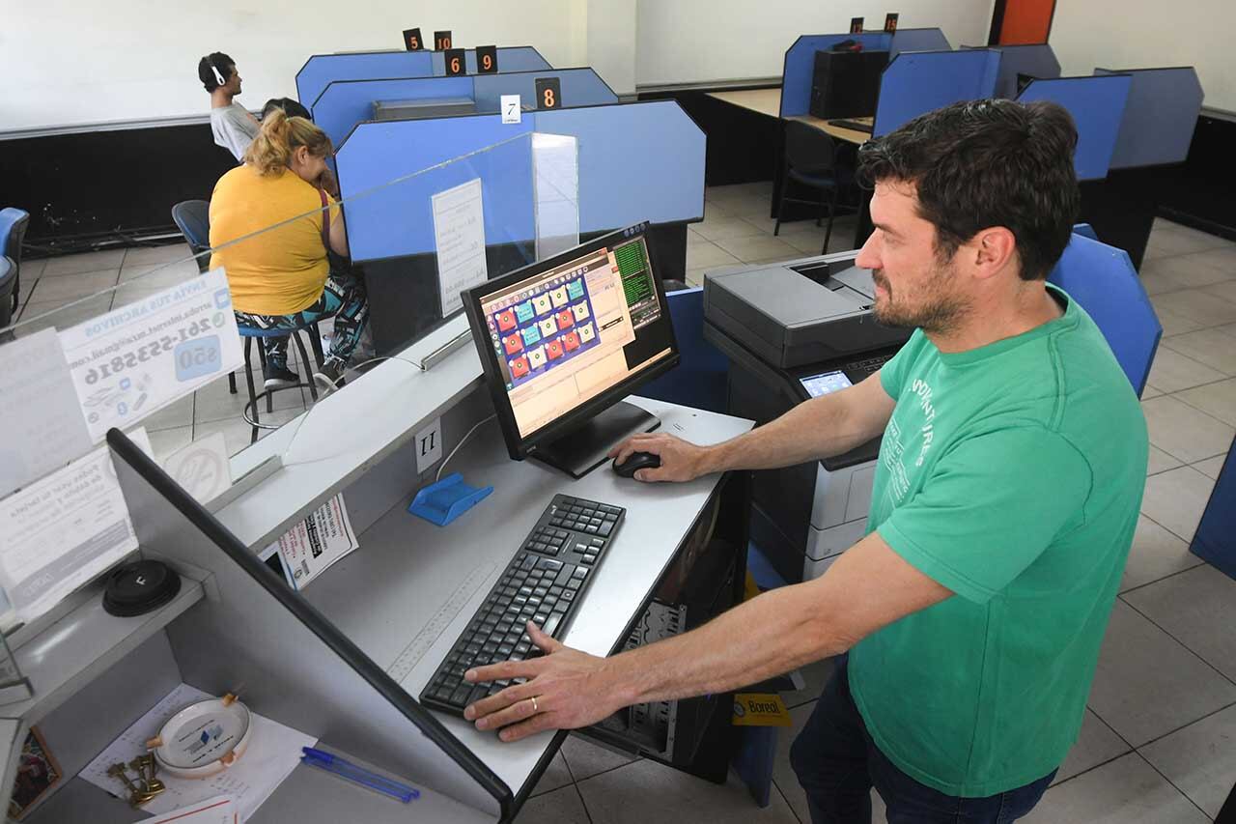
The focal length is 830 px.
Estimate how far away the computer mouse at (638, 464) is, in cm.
160.4
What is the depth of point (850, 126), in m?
5.23
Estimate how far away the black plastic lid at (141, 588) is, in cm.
93.2
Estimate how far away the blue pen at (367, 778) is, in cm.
102.1
